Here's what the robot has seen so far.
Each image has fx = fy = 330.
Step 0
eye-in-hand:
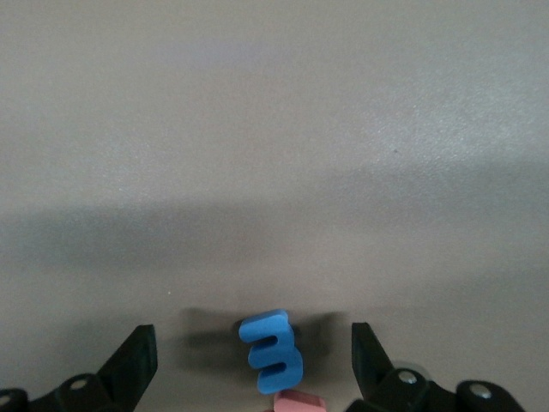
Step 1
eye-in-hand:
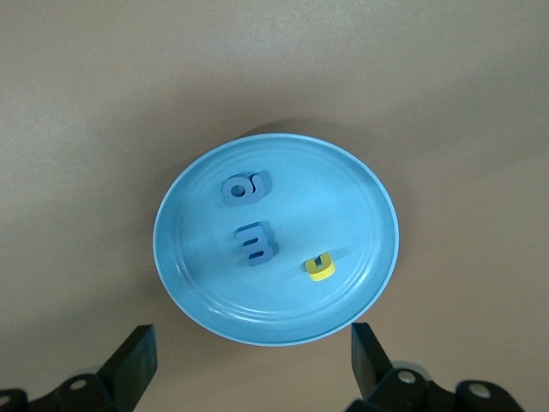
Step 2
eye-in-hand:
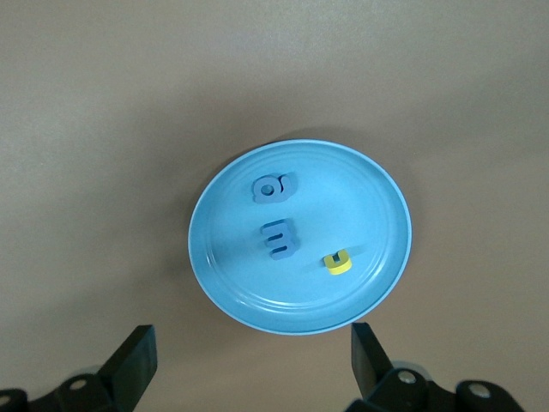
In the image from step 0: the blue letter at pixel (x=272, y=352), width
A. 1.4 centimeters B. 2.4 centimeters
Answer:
B.
